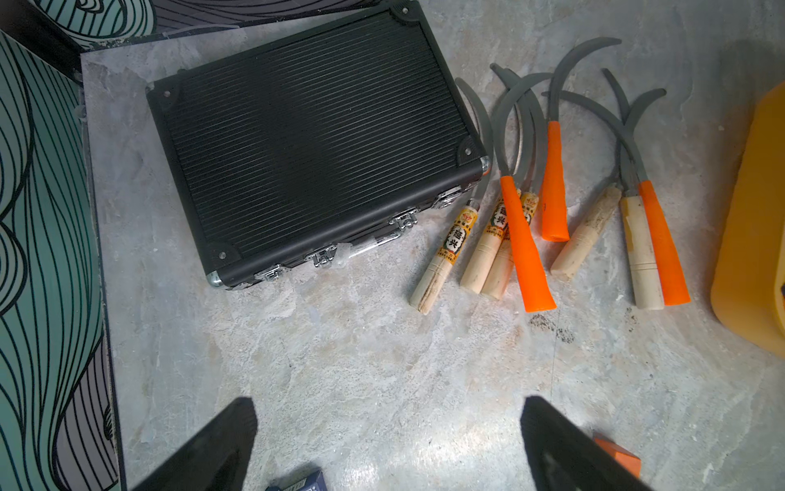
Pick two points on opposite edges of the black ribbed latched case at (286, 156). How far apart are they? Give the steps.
Actual size ≈ 29.3 cm
Edge pixels: (178, 193), (460, 97)
Size in pixels = √((460 - 178)² + (193 - 97)²) = 298 px
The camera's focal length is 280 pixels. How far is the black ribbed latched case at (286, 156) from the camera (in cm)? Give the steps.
Depth = focal length · actual size / size in pixels = 280 · 29.3 / 298 = 27.5 cm
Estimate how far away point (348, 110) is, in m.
0.280
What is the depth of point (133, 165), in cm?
32.1
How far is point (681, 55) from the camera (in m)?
0.386
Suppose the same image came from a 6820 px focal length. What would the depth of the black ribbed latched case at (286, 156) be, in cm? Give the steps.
Depth = focal length · actual size / size in pixels = 6820 · 29.3 / 298 = 670.6 cm
